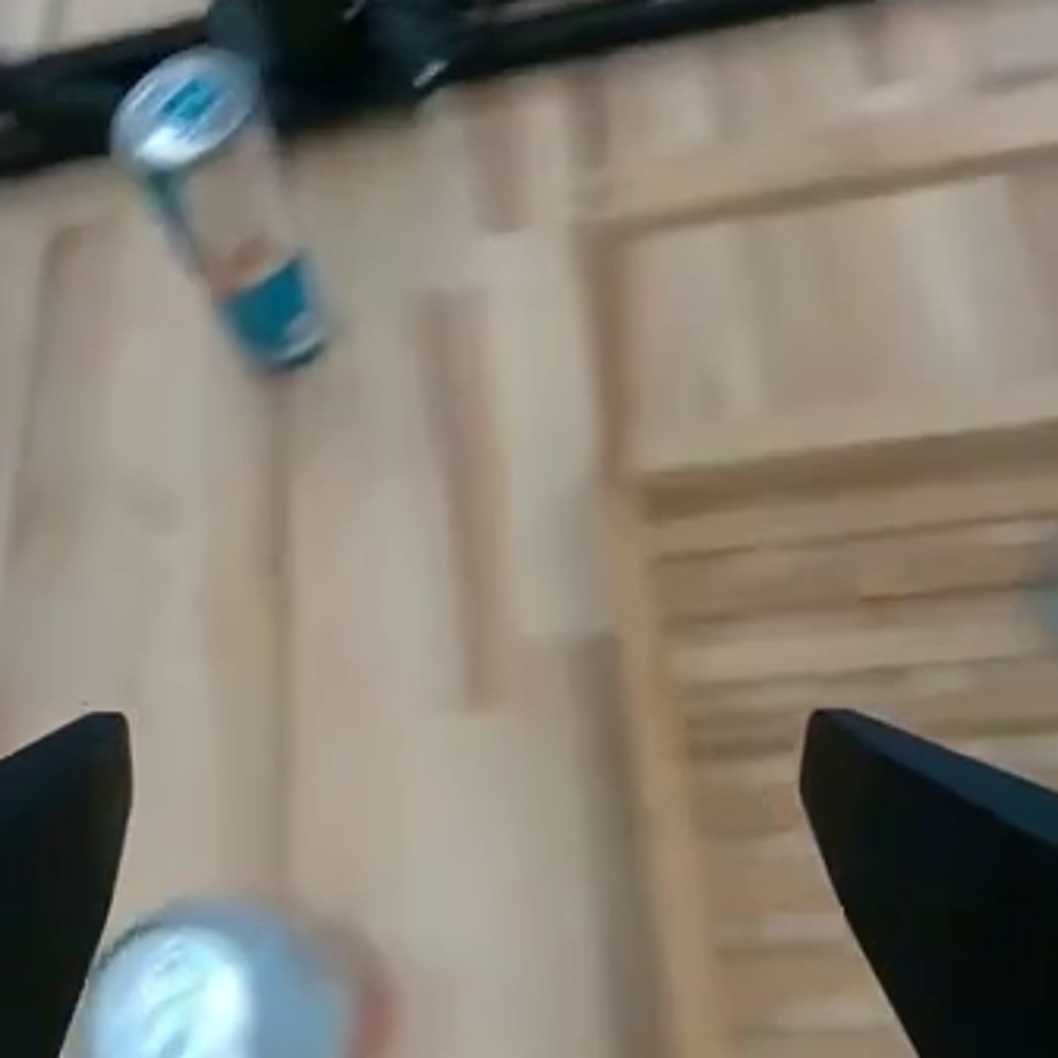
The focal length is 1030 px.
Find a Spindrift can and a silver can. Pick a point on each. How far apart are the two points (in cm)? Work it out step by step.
Spindrift can: pixel (190, 130), depth ≈ 36.0 cm
Silver can: pixel (225, 1021), depth ≈ 25.3 cm
Gap across the image ≈ 26.8 cm
Depth gap = 36.0 − 25.3 = 10.7 cm
Total distance = √(gap across the image² + depth gap²) = √(26.8² + 10.7²) = 28.9 cm
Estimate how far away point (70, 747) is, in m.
0.10
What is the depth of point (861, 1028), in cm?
32.6
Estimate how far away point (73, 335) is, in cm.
52.4
